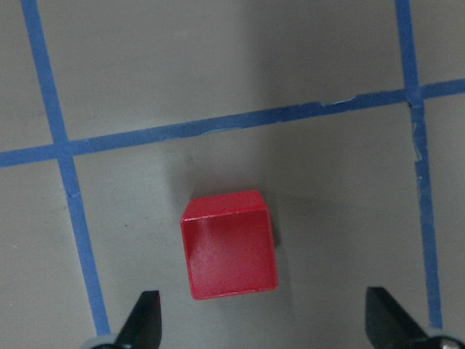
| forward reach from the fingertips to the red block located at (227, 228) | 2.4 centimetres. |
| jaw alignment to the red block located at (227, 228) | 1.6 centimetres to the left / 2.7 centimetres up. |
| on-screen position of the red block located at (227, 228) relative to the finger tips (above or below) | Above. |
